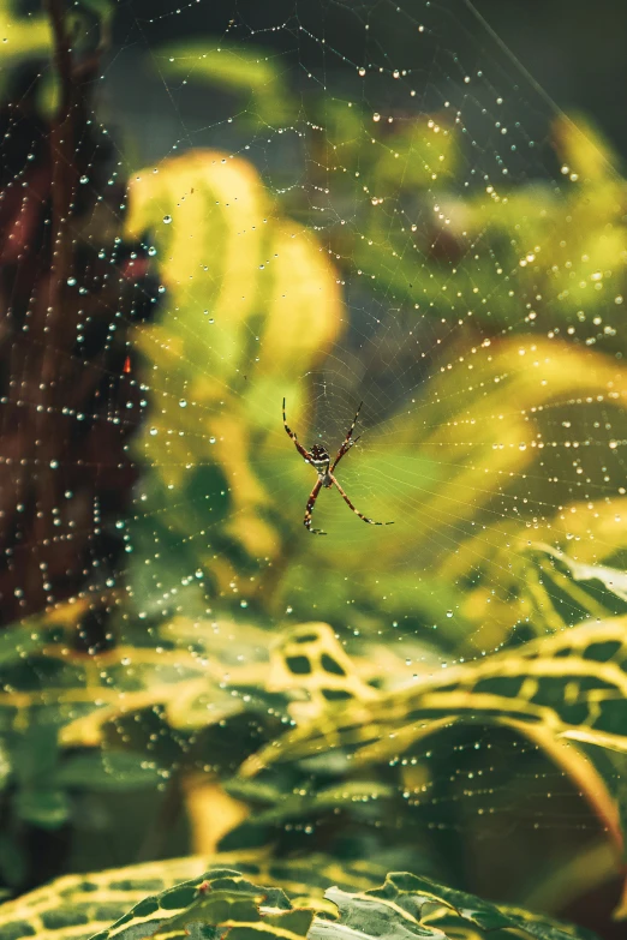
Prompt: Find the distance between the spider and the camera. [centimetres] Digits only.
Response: 33.0

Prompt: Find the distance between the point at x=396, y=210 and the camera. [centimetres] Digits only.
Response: 30.6

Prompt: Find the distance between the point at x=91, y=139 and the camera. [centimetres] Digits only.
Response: 29.4

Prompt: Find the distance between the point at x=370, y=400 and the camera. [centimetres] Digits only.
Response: 31.8

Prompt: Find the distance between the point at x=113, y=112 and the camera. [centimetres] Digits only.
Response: 29.8

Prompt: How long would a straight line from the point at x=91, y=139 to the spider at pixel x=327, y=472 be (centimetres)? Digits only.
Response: 11.5

